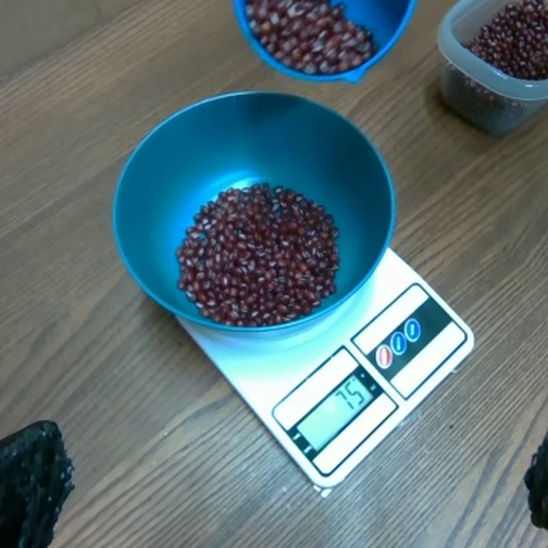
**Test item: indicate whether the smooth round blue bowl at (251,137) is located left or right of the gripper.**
left

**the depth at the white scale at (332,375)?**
33.3 cm

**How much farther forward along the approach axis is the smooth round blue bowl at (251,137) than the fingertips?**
29.3 cm

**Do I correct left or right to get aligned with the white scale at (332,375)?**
right

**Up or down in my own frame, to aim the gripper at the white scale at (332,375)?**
down

